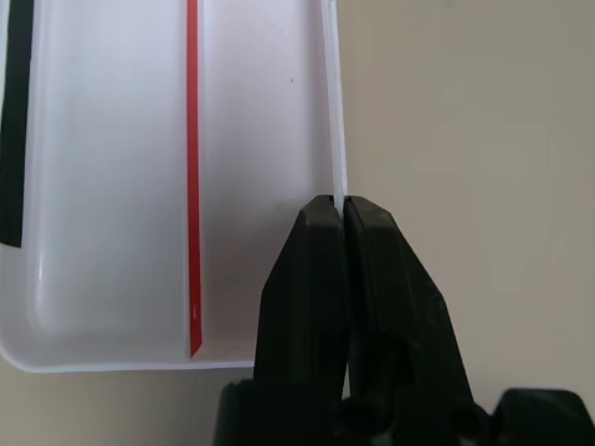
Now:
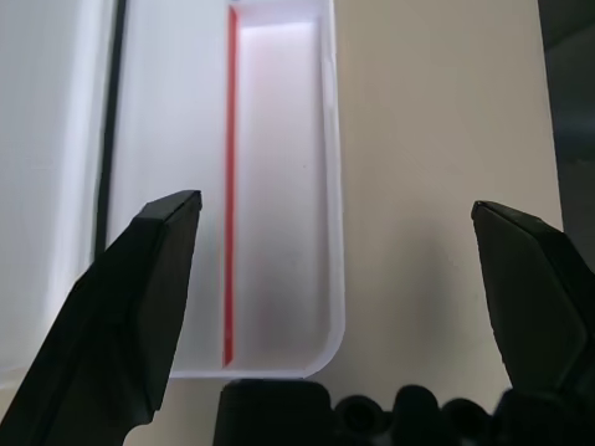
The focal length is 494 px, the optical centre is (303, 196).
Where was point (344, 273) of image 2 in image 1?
hidden
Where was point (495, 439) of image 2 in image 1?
on the gripper
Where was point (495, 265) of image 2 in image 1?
on the gripper
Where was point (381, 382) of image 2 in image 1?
hidden
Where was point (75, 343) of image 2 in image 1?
on the gripper
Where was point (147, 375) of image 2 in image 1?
on the gripper
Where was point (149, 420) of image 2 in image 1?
on the gripper
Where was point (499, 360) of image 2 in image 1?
hidden
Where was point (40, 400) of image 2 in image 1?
on the gripper
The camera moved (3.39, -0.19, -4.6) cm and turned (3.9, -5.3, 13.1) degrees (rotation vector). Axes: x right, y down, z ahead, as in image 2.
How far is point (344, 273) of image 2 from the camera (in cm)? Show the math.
Match in image 1: hidden, so can't triangulate
Estimated depth ~ 17.4 cm
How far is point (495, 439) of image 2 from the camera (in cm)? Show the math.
Match in image 1: it moves with the camera, so can't triangulate
Estimated depth ~ 6.4 cm
